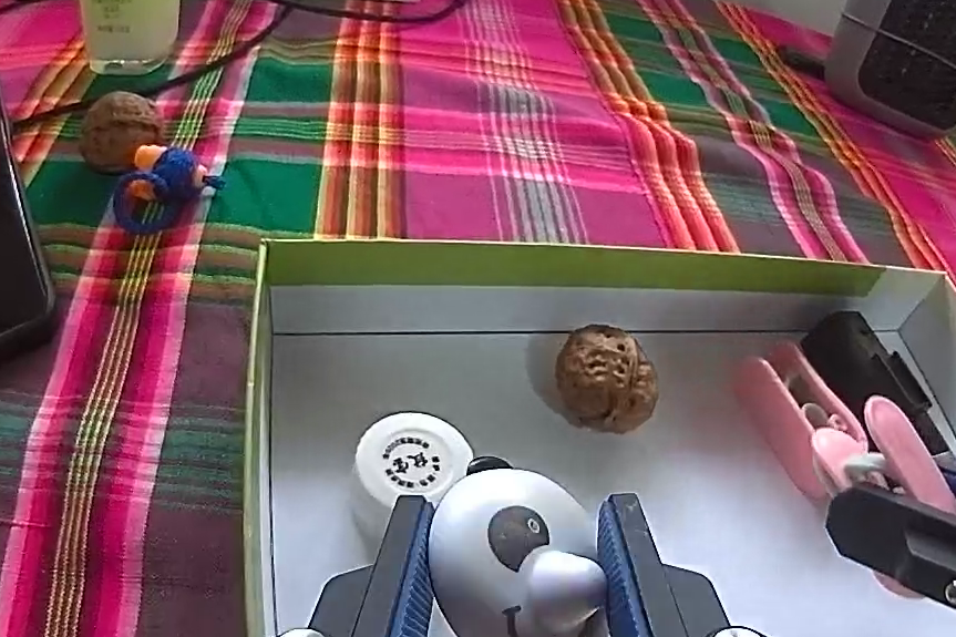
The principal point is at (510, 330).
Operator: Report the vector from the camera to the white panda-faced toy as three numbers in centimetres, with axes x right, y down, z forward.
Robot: (0.0, 3.8, 10.4)
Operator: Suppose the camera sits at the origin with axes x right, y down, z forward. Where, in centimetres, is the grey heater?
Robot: (25.8, -20.2, 33.9)
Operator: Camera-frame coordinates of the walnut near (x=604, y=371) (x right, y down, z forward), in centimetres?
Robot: (2.2, 0.7, 17.0)
